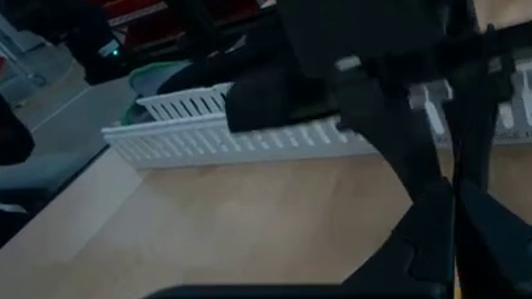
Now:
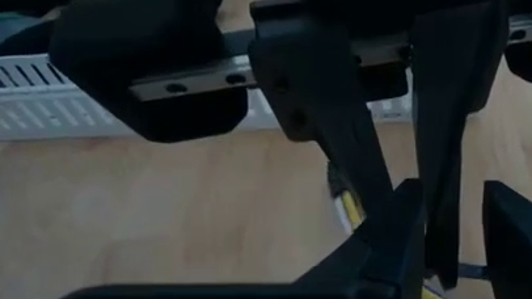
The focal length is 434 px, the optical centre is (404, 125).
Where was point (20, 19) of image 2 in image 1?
[180, 63]
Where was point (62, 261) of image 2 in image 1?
[167, 278]
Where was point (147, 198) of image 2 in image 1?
[239, 222]
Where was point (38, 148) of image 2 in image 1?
[177, 174]
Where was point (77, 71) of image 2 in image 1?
moved
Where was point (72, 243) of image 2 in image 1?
[178, 261]
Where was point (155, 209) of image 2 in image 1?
[243, 233]
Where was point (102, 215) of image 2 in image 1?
[204, 237]
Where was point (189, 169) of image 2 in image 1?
[278, 195]
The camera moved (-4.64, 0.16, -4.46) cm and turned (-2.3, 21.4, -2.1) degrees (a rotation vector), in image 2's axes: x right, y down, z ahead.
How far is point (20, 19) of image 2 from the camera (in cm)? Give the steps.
In image 1: (180, 63)
Lens distortion: too large to triangulate
Estimated depth ≈ 40.3 cm
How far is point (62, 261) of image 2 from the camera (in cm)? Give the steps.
In image 1: (167, 278)
Lens distortion: too large to triangulate
Estimated depth ≈ 24.6 cm
